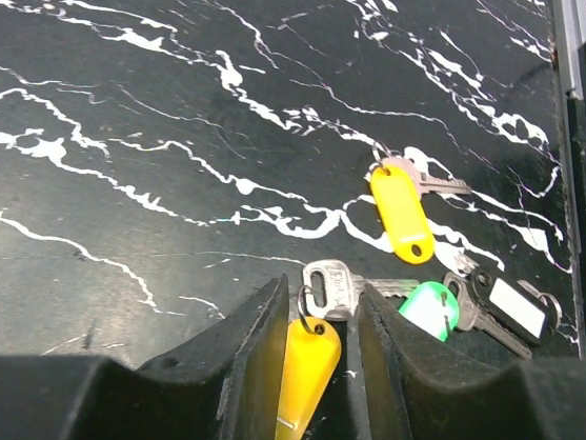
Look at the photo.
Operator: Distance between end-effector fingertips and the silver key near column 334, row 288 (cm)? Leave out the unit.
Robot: 1.2
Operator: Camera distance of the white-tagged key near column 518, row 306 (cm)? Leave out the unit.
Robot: 18.9
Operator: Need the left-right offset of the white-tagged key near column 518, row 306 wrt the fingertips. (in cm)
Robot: 9.1 right
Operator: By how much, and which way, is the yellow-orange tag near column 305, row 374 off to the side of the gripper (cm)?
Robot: 0.4 left
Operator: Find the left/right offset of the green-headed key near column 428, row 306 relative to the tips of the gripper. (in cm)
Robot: 4.4 right
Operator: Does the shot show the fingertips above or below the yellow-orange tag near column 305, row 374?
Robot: above
